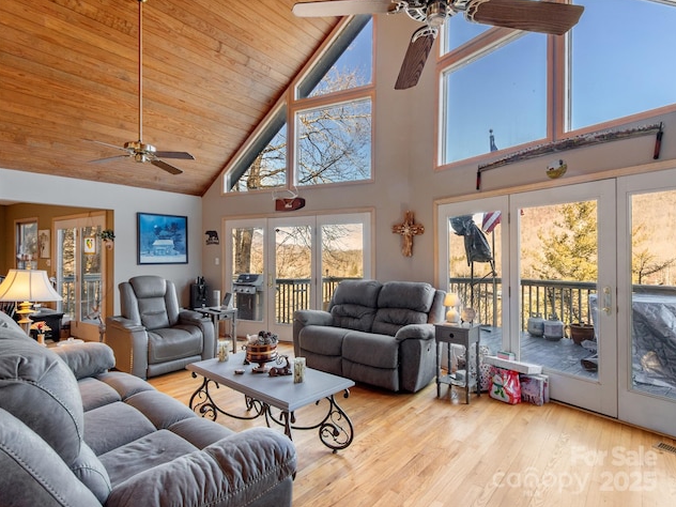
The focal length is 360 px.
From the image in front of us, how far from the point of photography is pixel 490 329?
3.86m

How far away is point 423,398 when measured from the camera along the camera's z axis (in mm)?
3443

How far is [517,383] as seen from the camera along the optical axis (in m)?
3.33

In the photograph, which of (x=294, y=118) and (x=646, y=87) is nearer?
(x=646, y=87)

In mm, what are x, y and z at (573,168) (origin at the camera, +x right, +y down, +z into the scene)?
(2050, -740, 3136)

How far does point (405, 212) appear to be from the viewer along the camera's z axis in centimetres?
464

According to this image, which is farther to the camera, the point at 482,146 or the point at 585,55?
the point at 482,146

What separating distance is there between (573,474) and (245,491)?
2.08 meters

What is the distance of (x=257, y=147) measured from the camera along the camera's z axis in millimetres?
6030

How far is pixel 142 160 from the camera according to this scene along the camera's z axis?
3.20 meters

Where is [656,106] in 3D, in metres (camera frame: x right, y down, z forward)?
(2.40, -1.11, 2.71)

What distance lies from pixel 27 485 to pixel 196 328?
3726 millimetres

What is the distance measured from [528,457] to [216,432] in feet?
6.66

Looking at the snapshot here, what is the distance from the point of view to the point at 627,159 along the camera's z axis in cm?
283

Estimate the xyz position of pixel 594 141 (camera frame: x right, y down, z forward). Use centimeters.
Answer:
(213, -93, 300)

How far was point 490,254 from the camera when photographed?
388 cm

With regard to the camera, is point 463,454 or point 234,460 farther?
point 463,454

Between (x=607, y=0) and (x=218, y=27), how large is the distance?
3.86 m

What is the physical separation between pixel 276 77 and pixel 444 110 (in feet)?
8.35

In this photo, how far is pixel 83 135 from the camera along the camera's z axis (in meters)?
4.45

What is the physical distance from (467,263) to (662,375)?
1.88 meters

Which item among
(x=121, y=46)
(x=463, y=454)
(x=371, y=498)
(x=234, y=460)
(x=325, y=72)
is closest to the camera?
(x=234, y=460)

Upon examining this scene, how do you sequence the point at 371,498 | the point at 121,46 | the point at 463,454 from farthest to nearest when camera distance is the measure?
the point at 121,46 → the point at 463,454 → the point at 371,498
